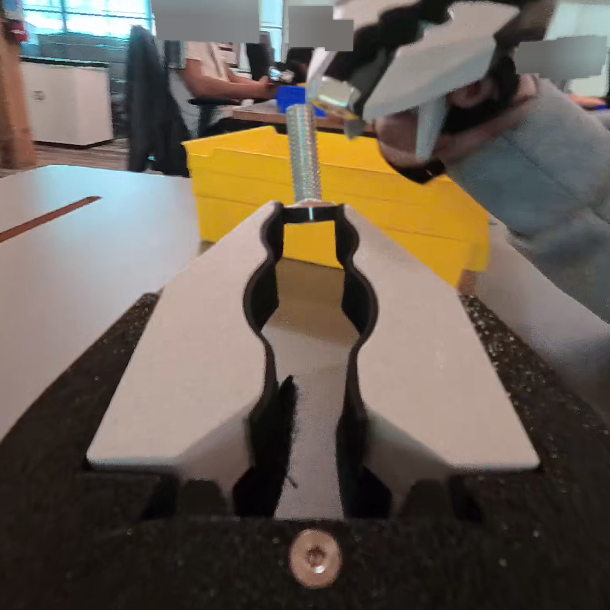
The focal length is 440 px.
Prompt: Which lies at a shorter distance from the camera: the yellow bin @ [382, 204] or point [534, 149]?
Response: point [534, 149]

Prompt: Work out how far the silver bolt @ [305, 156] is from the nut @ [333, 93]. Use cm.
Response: 2.5 cm

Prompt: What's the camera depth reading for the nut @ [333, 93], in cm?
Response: 13.8 cm

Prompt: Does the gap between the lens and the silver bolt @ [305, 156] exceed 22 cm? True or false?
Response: false

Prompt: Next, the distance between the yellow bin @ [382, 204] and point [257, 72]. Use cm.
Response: 338.5 cm

